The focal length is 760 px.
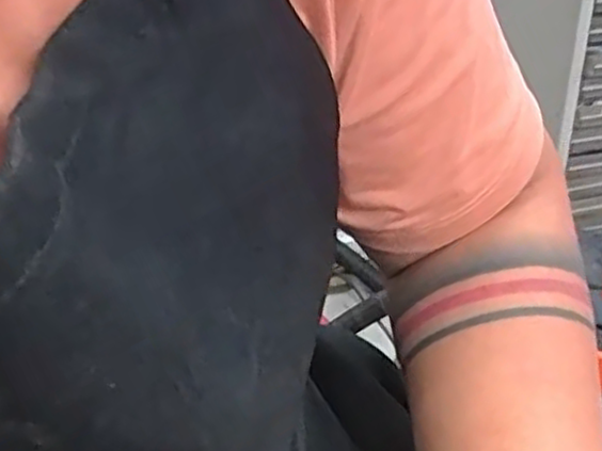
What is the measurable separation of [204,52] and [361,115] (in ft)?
0.287

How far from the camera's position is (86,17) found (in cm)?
17.9

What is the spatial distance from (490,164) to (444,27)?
6.5 cm

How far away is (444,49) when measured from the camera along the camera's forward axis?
0.283 metres

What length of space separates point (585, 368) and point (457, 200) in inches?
3.53

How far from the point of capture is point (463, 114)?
29.7 cm

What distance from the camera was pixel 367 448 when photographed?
0.392m

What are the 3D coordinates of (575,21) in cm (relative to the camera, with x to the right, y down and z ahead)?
(33.3, -24.8, 88.3)

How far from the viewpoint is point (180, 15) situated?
19.5 centimetres

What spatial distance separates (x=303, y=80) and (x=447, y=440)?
0.148 meters

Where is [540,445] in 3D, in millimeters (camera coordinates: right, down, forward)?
(90, 83, 277)

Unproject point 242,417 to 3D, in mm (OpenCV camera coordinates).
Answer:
(-14, 48, 194)

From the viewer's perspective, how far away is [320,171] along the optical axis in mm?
261

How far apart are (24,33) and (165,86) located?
0.108 ft

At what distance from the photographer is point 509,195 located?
1.100 feet

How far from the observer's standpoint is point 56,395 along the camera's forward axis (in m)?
0.145

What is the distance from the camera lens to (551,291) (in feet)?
1.020

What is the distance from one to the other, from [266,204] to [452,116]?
0.102 meters
